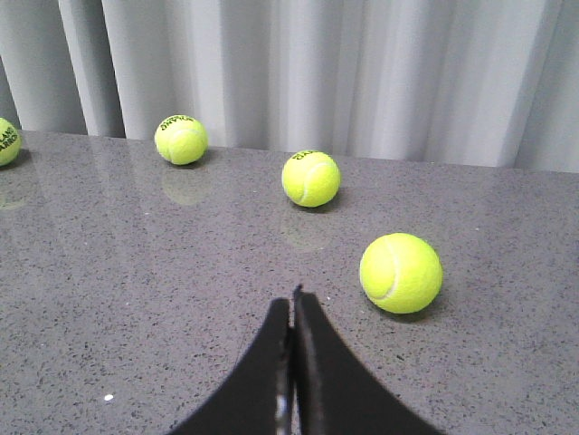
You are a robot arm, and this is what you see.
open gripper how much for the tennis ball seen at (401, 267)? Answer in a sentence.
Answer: The real-world width of the tennis ball seen at (401, 267) is close to 6.6 cm.
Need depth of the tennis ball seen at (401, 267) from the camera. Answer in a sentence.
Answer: In camera coordinates, the tennis ball seen at (401, 267) has a depth of 35.3 cm.
